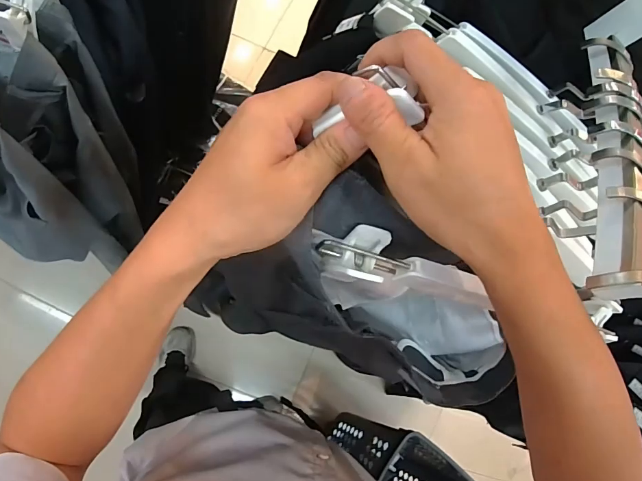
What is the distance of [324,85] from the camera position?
20.3 centimetres

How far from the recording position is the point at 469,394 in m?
0.417

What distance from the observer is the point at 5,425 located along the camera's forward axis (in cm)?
20.4

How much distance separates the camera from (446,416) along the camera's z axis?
153.9 centimetres

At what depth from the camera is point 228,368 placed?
143.0 cm

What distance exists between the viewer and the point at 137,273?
0.201 metres

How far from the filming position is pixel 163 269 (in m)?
0.200

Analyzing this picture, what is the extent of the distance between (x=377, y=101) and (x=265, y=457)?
0.316m

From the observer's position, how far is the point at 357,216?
237mm

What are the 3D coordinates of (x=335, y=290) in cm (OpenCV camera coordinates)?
(1.5, 5.0, 41.9)

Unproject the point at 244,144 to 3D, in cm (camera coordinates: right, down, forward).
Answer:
(-3.4, -4.5, 18.9)

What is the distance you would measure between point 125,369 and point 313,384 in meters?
1.245

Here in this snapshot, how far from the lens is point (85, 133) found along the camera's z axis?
0.341 m

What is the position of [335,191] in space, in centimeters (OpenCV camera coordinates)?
(0.8, -2.6, 22.7)
